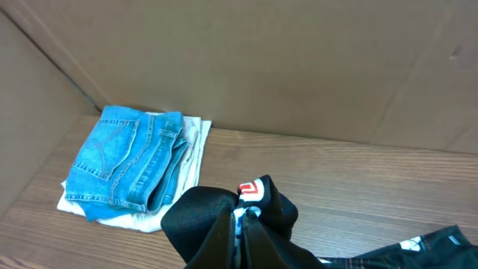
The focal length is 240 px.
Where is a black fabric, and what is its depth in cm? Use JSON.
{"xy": [272, 249], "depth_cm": 6.2}
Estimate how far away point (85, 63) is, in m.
0.549
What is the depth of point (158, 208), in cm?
46.0
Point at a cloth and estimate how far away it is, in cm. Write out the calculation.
Pixel: (122, 179)
Opposite edges: (121, 215), (132, 109)
Size in pixels = √((132 − 121)² + (215 − 109)²) = 107 px
Actual size ≈ 22.8 cm
Depth = focal length × actual size / size in pixels = 240 × 22.8 / 107 = 51.1 cm
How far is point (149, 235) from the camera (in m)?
0.480
